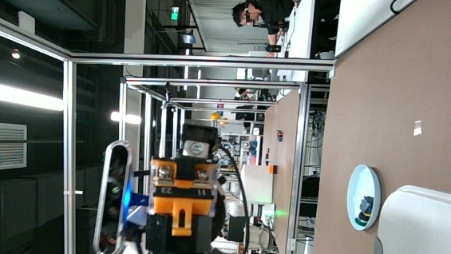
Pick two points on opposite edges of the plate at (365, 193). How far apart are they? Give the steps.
Actual size ≈ 16.8 cm
Opposite edges: (364, 164), (364, 228)
Size in pixels = 228 - 164 = 64 px
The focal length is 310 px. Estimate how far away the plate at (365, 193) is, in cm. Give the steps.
Depth = focal length * actual size / size in pixels = 310 * 16.8 / 64 = 81.4 cm
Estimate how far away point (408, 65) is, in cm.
69.1
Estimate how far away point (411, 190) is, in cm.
36.9
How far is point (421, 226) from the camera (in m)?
0.335
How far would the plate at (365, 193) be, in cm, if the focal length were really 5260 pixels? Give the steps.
Depth = focal length * actual size / size in pixels = 5260 * 16.8 / 64 = 1380.8 cm
